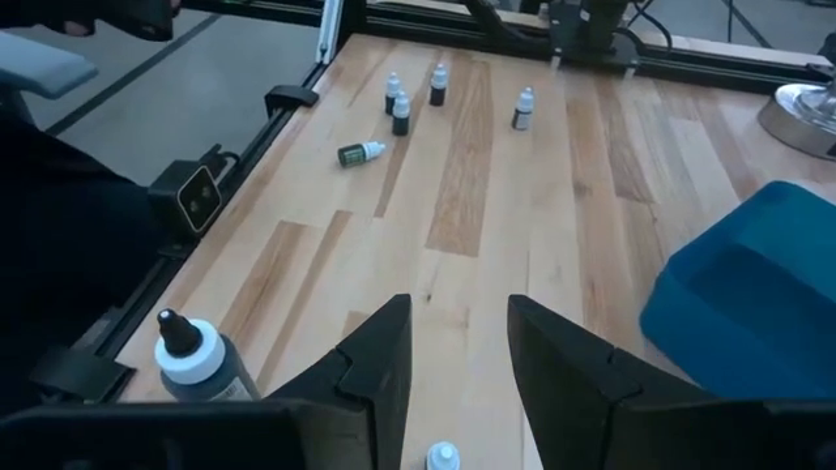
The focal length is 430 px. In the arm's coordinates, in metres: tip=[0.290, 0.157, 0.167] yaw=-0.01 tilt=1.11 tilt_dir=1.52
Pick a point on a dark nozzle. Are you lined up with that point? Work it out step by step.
Dark nozzle: pixel (180, 334)
Where the gripper would land if lowered straight down: below the picture
Gap right in the picture: about -0.108 m
Gap up in the picture: about 0.032 m
Picture right, in the arm's axes = (cos(yaw), sin(yaw)) = (cos(-0.01), sin(-0.01)) = (1.000, -0.010)
Picture up, in the arm's axes = (-sin(yaw), cos(yaw)) = (0.010, 1.000)
Move = gap right * picture right + gap up * picture up = -0.108 * (1.000, -0.010) + 0.032 * (0.010, 1.000) = (-0.108, 0.033) m
New position = tip + move = (0.290, 0.157) + (-0.108, 0.033) = (0.182, 0.190) m
Distance to move = sqrt((-0.108)^2 + 0.033^2) = 0.113 m
Lined up (within 0.02 m)? 0.113 >= 0.02, so no
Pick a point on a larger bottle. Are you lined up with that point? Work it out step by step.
Larger bottle: pixel (204, 376)
Where the gripper would land if lowered straight down: below the picture
Gap right in the picture: about -0.101 m
Gap up in the picture: about 0.024 m
Picture right, in the arm's axes = (cos(yaw), sin(yaw)) = (cos(-0.01), sin(-0.01)) = (1.000, -0.010)
Picture up, in the arm's axes = (-sin(yaw), cos(yaw)) = (0.010, 1.000)
Move = gap right * picture right + gap up * picture up = -0.101 * (1.000, -0.010) + 0.024 * (0.010, 1.000) = (-0.101, 0.025) m
New position = tip + move = (0.290, 0.157) + (-0.101, 0.025) = (0.189, 0.182) m
Distance to move = sqrt((-0.101)^2 + 0.025^2) = 0.104 m
Lined up (within 0.02 m)? 0.104 >= 0.02, so no
